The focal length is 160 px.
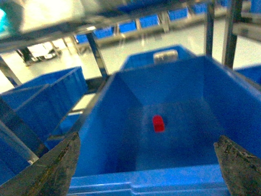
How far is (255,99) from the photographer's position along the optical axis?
11.98 inches

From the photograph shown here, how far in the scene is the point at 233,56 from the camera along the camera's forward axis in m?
0.895

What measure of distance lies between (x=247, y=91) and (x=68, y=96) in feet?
2.598

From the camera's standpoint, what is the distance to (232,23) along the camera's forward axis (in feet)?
2.647

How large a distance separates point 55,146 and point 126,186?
0.149 m

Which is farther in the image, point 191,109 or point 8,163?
point 191,109

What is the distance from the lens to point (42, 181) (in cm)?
6.4

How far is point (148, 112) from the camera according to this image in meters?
0.640

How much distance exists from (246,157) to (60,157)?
88mm

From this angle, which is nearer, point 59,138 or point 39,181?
point 39,181

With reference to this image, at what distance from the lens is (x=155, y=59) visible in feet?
2.924

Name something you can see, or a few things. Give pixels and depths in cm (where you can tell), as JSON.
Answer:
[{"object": "red block", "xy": [159, 123], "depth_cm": 52.2}, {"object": "deep blue container", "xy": [122, 102]}]

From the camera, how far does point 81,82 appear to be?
1044mm

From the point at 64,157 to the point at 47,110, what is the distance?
0.680 m

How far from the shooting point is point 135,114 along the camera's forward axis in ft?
2.125

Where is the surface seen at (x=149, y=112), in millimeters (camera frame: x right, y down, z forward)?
(63, 44, 642)

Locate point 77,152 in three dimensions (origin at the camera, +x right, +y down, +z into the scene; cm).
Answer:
(-3.2, 3.0, 9.4)

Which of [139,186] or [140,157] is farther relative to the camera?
[140,157]
